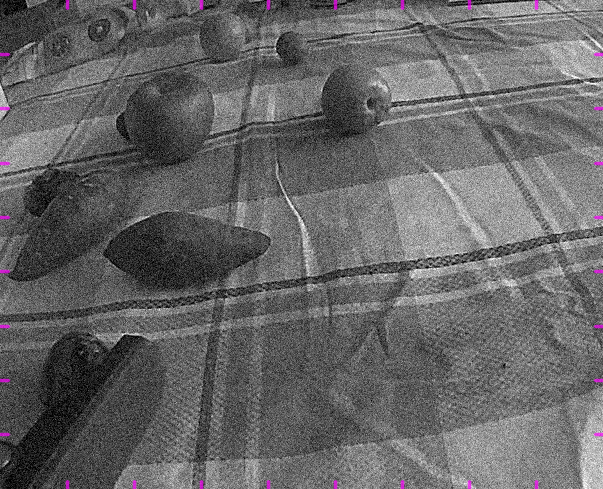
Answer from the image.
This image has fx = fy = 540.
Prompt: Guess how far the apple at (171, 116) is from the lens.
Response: 0.359 meters

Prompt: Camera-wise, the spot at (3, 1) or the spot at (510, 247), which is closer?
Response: the spot at (510, 247)

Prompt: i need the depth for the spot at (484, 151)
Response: 0.333 meters

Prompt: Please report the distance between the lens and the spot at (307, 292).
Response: 0.266 meters

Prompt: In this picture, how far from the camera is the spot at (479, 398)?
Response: 0.205 meters

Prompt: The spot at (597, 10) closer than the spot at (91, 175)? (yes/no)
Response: no

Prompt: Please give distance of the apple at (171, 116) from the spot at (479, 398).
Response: 0.271 meters

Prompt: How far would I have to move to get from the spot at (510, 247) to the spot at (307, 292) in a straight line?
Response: 0.108 meters

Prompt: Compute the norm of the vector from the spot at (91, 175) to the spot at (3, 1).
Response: 3.321 meters

